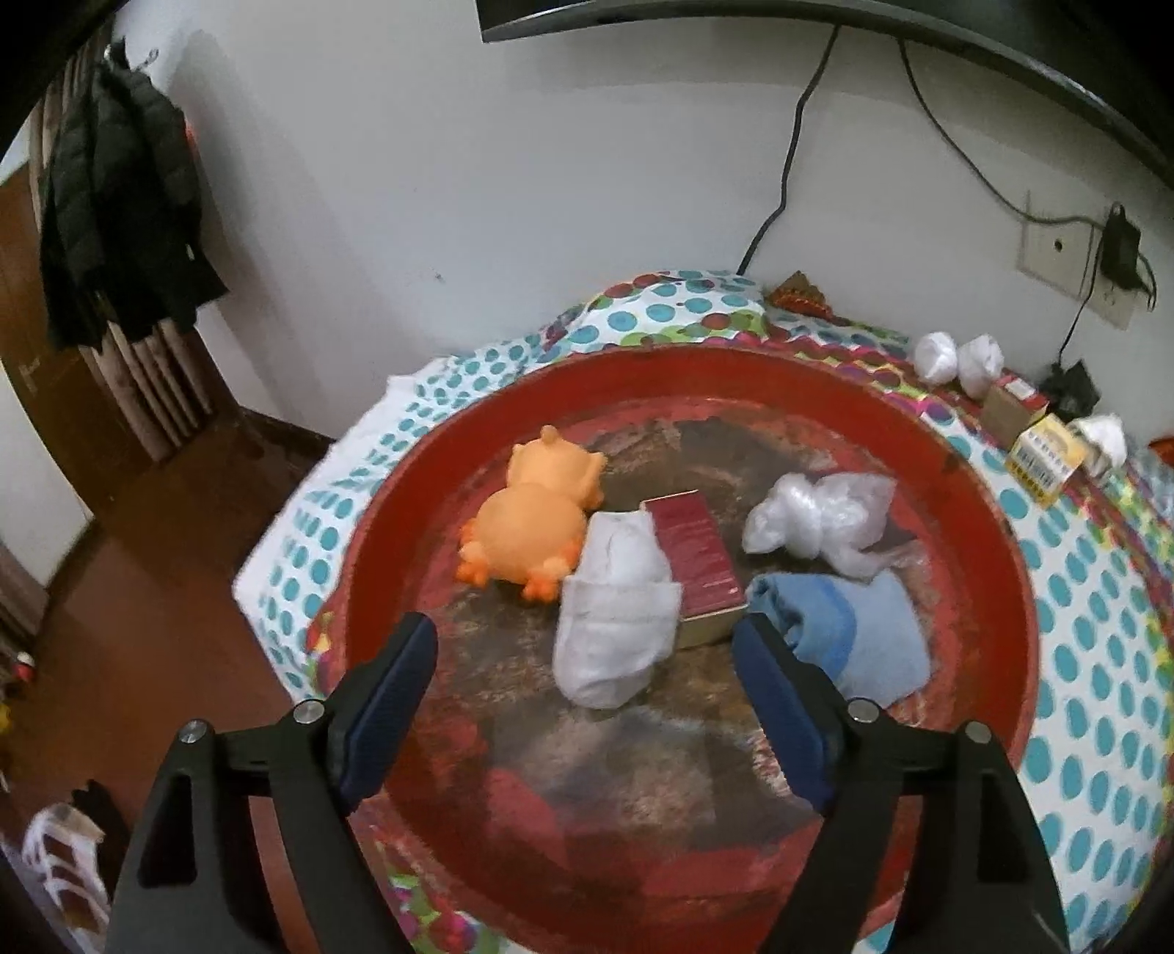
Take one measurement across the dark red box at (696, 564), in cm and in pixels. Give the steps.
Real span ~ 6.8 cm
Endpoints: (680, 492), (714, 643)
Span in the image = sqrt((714 - 680)**2 + (643 - 492)**2) = 155 px
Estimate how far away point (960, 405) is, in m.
0.277
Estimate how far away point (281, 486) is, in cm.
134.7
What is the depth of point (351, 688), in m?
0.075
